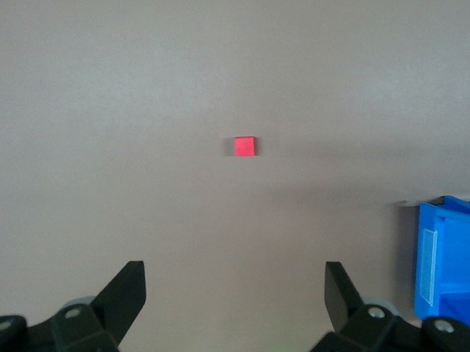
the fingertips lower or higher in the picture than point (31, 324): higher
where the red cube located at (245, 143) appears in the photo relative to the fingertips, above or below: above
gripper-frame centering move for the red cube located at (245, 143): left by 0.9 cm and up by 6.8 cm
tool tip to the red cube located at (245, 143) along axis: 42.0 cm
